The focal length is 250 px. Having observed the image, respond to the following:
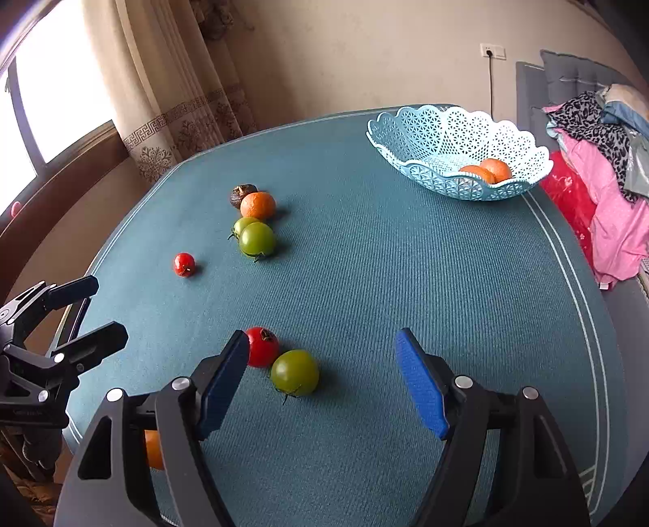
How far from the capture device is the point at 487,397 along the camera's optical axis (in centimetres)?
6.0

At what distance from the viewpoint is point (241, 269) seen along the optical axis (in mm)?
238

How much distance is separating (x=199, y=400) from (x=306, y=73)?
1.55m

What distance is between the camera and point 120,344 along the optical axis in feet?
0.35

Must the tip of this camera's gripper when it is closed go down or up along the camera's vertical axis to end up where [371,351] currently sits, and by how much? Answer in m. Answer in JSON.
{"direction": "down", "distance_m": 0.019}

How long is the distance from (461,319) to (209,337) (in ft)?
0.65

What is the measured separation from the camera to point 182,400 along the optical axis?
0.210ft

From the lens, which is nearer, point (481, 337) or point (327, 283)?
point (481, 337)

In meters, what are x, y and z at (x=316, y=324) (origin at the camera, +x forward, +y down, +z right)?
(0.179, 0.042, -0.004)

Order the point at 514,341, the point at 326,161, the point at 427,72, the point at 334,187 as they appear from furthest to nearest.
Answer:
the point at 427,72 → the point at 326,161 → the point at 334,187 → the point at 514,341

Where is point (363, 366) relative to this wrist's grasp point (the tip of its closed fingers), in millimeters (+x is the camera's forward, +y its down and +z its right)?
(20, 27, 25)

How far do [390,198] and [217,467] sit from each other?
0.29 meters

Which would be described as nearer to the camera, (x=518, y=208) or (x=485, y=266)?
(x=485, y=266)

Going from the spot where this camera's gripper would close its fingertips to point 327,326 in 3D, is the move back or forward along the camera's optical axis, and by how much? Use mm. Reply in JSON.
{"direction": "forward", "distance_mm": 46}

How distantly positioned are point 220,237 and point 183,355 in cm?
14.9

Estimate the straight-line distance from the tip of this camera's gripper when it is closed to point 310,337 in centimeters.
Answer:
4.7

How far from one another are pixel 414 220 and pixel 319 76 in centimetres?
137.9

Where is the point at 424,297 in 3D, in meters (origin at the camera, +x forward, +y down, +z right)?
(0.169, 0.022, 0.074)

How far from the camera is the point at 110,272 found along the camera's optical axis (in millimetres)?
318

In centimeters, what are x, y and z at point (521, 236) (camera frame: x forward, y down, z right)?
(17.5, -2.9, 18.5)

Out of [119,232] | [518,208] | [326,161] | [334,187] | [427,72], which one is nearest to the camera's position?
[518,208]

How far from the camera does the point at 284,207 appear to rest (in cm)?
28.8

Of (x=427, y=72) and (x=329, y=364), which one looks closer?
(x=329, y=364)

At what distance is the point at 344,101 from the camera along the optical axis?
1.22m

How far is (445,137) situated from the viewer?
0.28 metres

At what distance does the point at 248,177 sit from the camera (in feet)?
1.24

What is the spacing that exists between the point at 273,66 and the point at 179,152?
0.84 meters
